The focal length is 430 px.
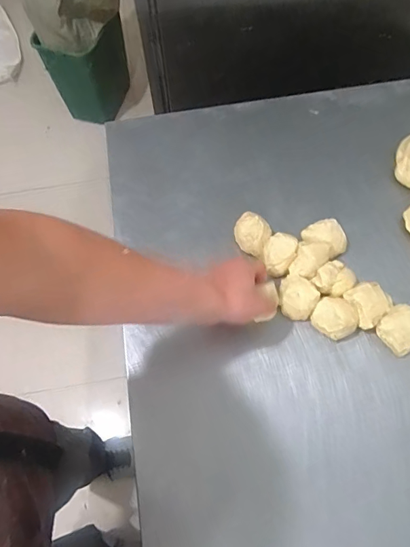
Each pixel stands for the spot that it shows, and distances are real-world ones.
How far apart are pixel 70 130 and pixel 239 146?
1310 mm

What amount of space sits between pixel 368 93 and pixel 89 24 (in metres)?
1.05

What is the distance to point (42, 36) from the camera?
142.5 centimetres

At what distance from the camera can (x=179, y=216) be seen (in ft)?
2.28

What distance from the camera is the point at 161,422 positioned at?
1.922 ft

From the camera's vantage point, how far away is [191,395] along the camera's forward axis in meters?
0.60

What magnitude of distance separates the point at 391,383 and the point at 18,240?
0.51 meters

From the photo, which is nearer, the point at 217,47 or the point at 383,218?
the point at 383,218

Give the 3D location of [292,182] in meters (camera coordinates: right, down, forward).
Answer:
(0.147, -0.153, 0.716)

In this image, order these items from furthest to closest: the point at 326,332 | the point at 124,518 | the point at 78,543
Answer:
the point at 124,518, the point at 78,543, the point at 326,332

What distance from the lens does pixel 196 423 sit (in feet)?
1.94

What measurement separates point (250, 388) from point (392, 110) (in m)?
0.56

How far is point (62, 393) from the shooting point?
1356 millimetres

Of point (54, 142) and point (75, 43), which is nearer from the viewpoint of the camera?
point (75, 43)

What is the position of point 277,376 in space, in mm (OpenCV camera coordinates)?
(102, 146, 598)

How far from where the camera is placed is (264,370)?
1.970 ft

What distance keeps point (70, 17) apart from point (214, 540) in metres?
1.52

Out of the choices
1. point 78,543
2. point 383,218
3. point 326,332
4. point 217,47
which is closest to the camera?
point 326,332

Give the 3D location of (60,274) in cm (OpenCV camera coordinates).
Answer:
(-12.1, 0.1, 35.7)

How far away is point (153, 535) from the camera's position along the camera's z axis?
0.54 meters

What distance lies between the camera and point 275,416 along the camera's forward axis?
23.18 inches

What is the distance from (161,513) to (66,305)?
335 mm

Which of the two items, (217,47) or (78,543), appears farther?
(78,543)
